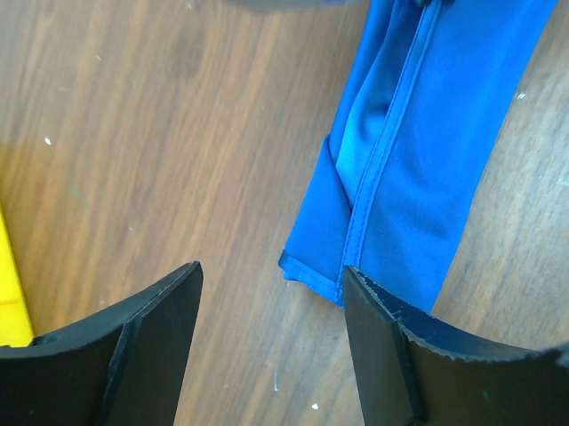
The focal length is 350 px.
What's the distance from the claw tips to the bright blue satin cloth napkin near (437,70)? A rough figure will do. around 13 centimeters
